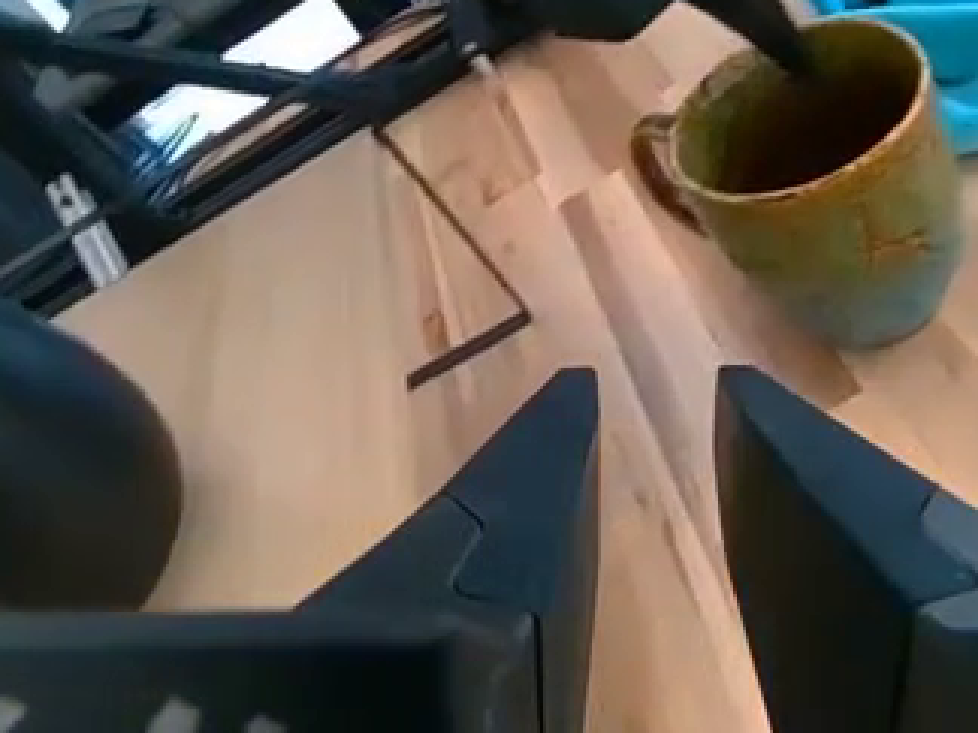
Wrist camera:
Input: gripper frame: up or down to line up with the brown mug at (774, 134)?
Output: In the gripper frame, pointing straight at the brown mug at (774, 134) requires the gripper to move down.
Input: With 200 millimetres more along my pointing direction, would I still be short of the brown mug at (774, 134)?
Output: yes
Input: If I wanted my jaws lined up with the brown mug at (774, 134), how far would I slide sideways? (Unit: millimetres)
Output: Roughly 72 millimetres right for the brown mug at (774, 134).
